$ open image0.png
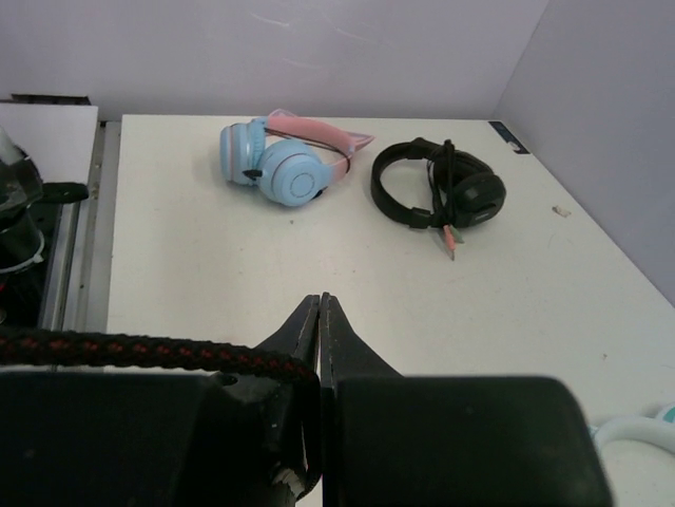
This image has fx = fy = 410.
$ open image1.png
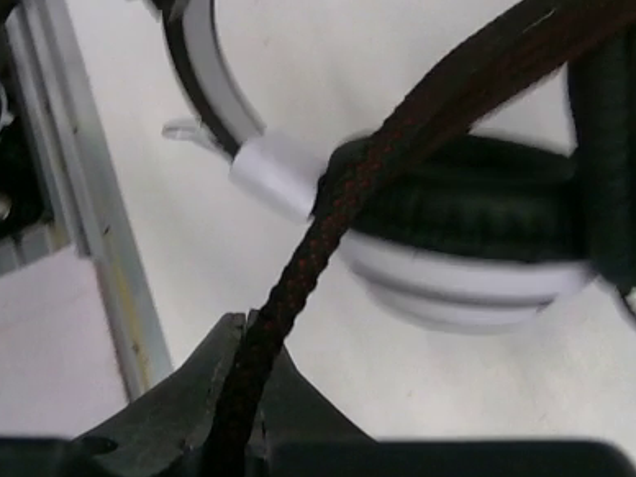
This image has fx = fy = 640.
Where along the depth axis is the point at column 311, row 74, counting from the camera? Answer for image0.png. about 679 mm
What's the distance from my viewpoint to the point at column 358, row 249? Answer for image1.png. about 207 mm
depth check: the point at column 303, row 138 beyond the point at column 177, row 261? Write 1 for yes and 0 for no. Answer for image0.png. 1
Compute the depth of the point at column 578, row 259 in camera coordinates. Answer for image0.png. about 589 mm
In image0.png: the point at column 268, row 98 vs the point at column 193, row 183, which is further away the point at column 268, row 98
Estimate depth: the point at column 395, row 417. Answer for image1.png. about 373 mm
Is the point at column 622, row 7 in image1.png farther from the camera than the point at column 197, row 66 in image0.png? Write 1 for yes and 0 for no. 0
